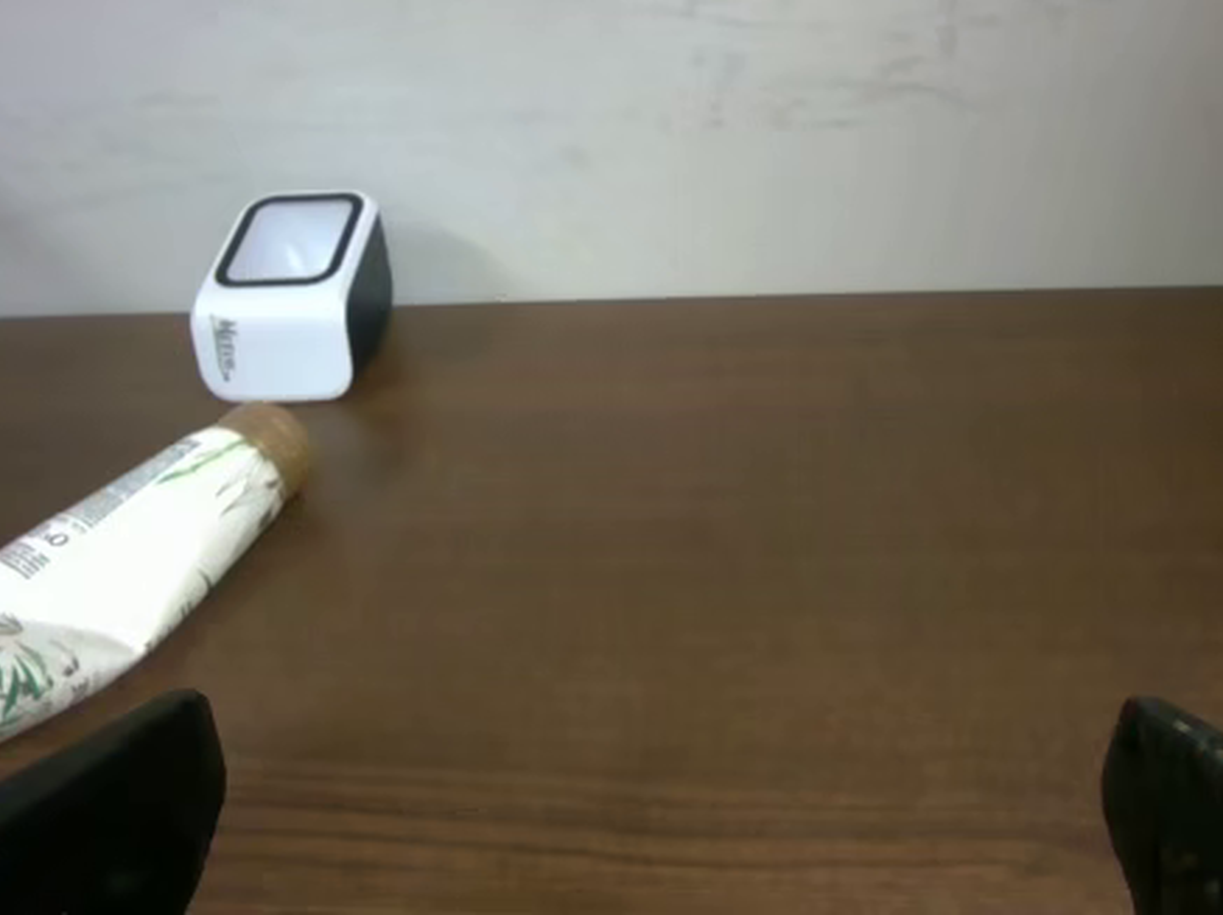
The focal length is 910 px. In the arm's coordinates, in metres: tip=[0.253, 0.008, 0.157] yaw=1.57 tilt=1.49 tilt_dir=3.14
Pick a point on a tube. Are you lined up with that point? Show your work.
Tube: at (54, 616)
Spot straight below the gripper: below the picture
Error right in the picture ≈ -0.224 m
Error up in the picture ≈ 0.179 m
Picture right, in the arm's axes = (cos(yaw), sin(yaw)) = (cos(1.57), sin(1.57)) = (0.001, 1.000)
Picture up, in the arm's axes = (-sin(yaw), cos(yaw)) = (-1.000, 0.001)
Move = error right × picture right + error up × picture up = -0.224 × (0.001, 1.000) + 0.179 × (-1.000, 0.001) = (-0.179, -0.224) m
Target = tip + move = (0.253, 0.008) + (-0.179, -0.224) = (0.074, -0.216) m
Distance to move = √((-0.179)² + (-0.224)²) = 0.287 m
Lined up (within 0.02 m)? 0.287 ≥ 0.02, so no
